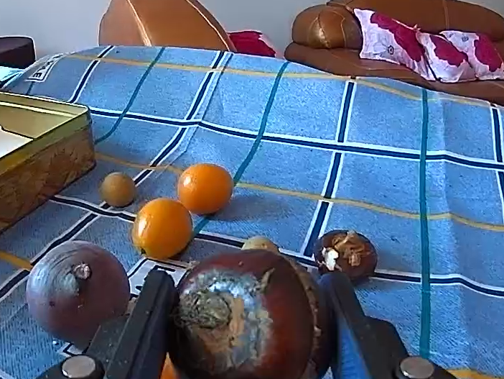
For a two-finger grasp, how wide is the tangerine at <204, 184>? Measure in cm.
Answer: 3.9 cm wide.
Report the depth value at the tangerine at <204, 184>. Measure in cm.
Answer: The depth is 30.9 cm.
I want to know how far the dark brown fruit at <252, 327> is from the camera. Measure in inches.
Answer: Estimated at 3.6 in.
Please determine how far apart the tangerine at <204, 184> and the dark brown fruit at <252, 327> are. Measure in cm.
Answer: It's about 22.1 cm.
